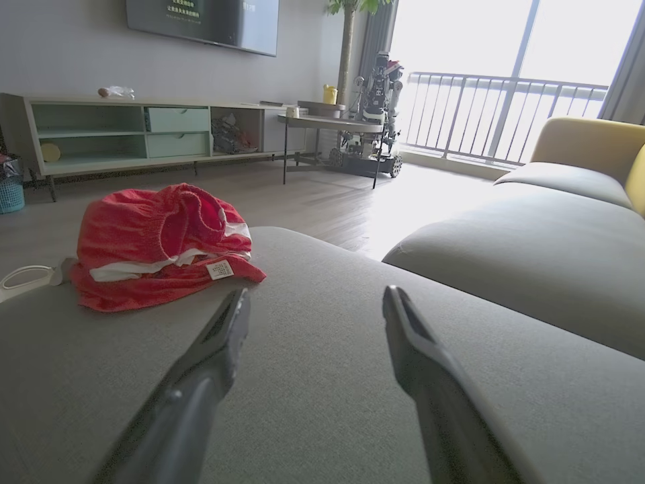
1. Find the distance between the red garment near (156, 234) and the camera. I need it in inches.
roughly 14.8 inches
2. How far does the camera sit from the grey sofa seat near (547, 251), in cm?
roughly 67.5 centimetres
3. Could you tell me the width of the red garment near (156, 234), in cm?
roughly 21.7 centimetres
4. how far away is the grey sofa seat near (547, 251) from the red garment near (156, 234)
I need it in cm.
roughly 72.9 centimetres
